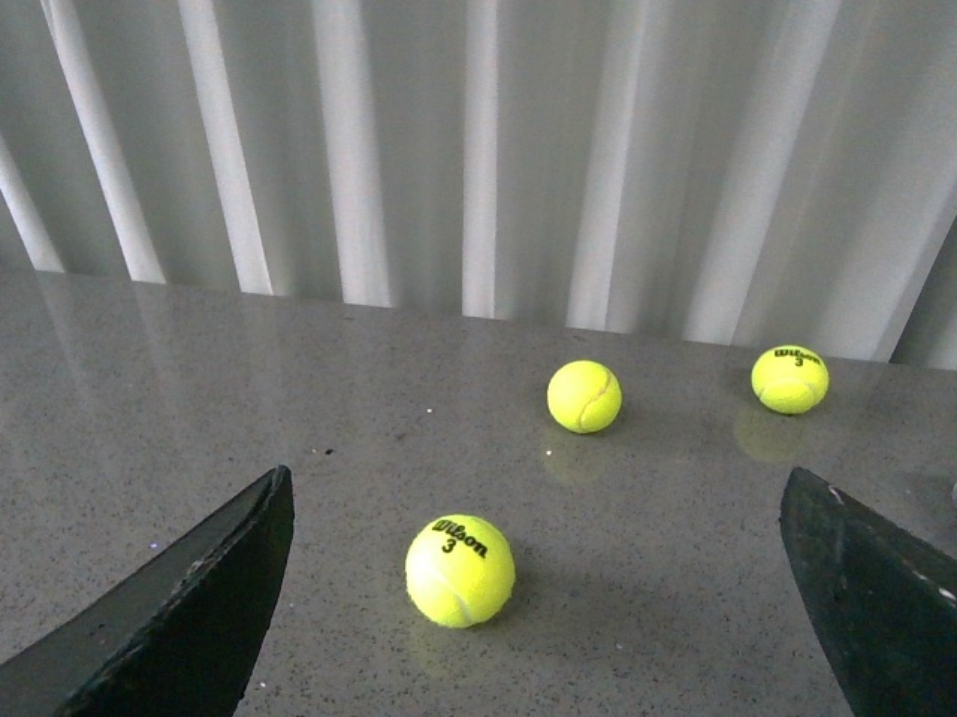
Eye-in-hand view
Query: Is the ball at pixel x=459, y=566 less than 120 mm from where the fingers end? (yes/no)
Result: no
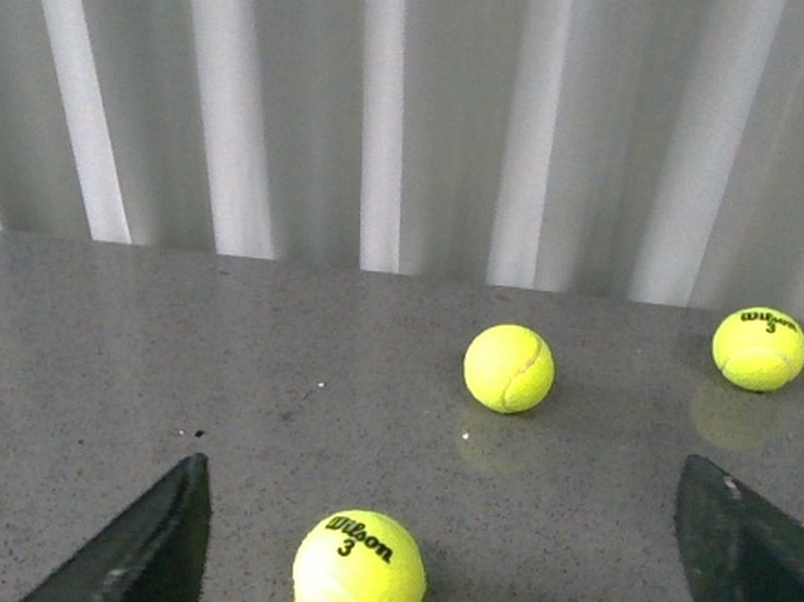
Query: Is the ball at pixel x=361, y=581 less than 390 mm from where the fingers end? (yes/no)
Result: yes
